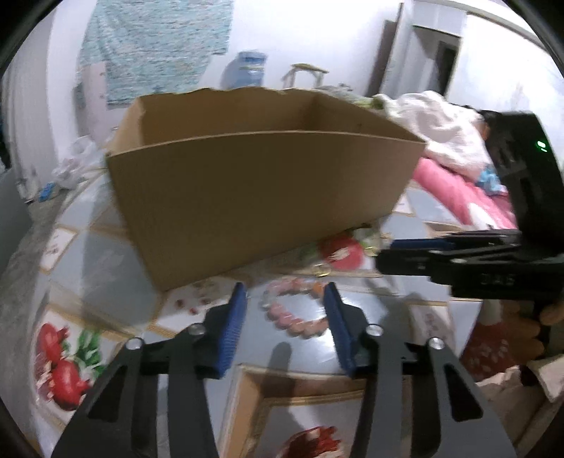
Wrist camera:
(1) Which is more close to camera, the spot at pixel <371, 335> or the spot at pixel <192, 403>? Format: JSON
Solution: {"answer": "spot at pixel <192, 403>"}
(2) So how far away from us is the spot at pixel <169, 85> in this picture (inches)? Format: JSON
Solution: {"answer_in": 51.7}
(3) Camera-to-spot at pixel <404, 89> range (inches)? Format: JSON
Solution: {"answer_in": 85.6}
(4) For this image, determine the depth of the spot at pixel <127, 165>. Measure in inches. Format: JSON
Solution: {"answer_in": 3.1}
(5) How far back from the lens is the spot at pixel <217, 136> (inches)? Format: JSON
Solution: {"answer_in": 3.7}
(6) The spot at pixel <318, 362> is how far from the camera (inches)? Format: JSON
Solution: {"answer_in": 5.1}
